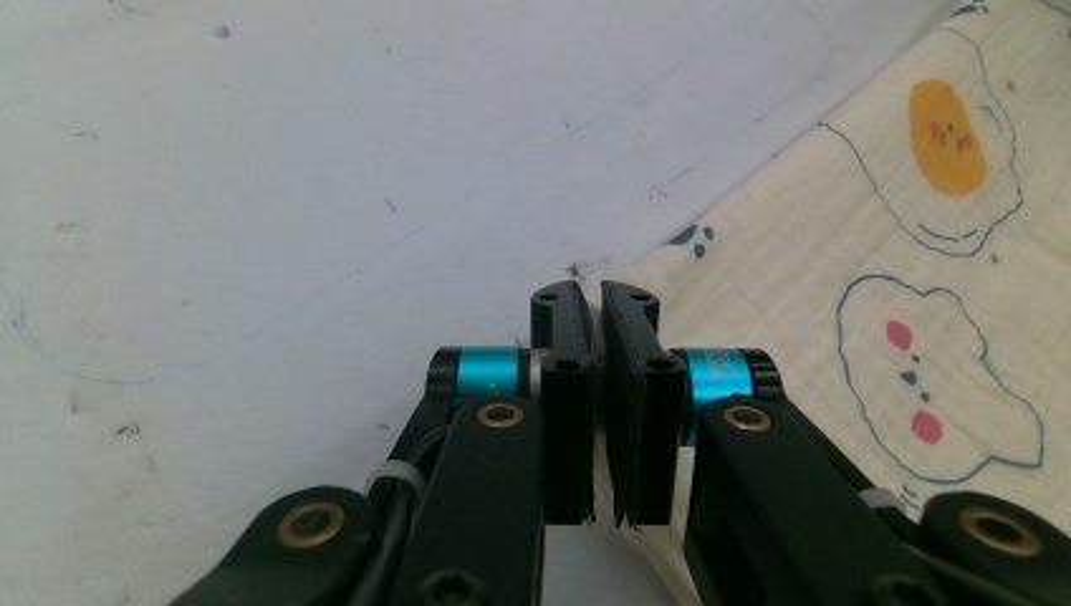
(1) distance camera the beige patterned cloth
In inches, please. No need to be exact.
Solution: 6 inches
